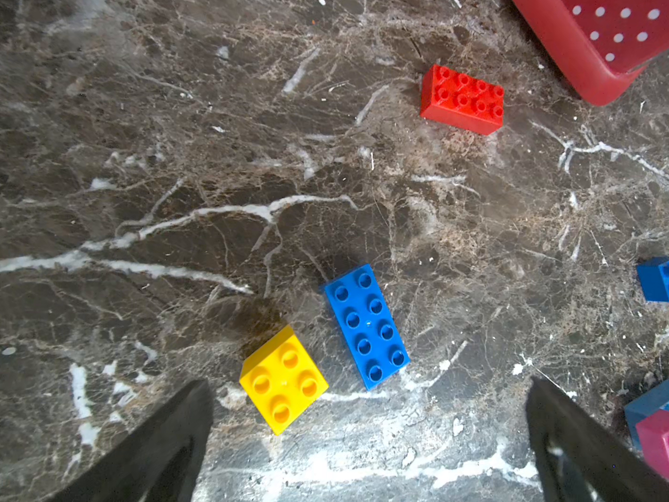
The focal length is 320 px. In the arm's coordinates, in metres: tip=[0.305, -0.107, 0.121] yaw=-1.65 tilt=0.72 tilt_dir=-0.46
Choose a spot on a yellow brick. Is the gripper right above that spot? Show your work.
Yellow brick: at (283, 380)
Going straight down, the gripper lands at: (313, 340)
Error right in the image ≈ -0.020 m
Error up in the image ≈ -0.011 m
Image right, in the arm's axes = (cos(yaw), sin(yaw)) = (cos(-1.65), sin(-1.65)) = (-0.079, -0.997)
Image up, in the arm's axes = (-sin(yaw), cos(yaw)) = (0.997, -0.079)
Move = error right × image right + error up × image up = -0.020 × (-0.079, -0.997) + (-0.011) × (0.997, -0.079) = (-0.009, 0.021) m
Goal = tip + move = (0.305, -0.107) + (-0.009, 0.021) = (0.296, -0.086) m
Distance to move = √((-0.009)² + 0.021²) = 0.023 m
Lined up (within 0.02 m)? 0.023 ≥ 0.02, so no
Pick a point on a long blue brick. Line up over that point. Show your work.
Long blue brick: at (366, 325)
Going straight down, the gripper lands at: (313, 340)
Error right in the image ≈ 0.028 m
Error up in the image ≈ 0.010 m
Image right, in the arm's axes = (cos(yaw), sin(yaw)) = (cos(-1.65), sin(-1.65)) = (-0.079, -0.997)
Image up, in the arm's axes = (-sin(yaw), cos(yaw)) = (0.997, -0.079)
Move = error right × image right + error up × image up = 0.028 × (-0.079, -0.997) + 0.010 × (0.997, -0.079) = (0.008, -0.029) m
Goal = tip + move = (0.305, -0.107) + (0.008, -0.029) = (0.313, -0.136) m
Distance to move = √(0.008² + (-0.029)²) = 0.030 m
Lined up to begin with (within 0.02 m)? 0.030 ≥ 0.02, so no
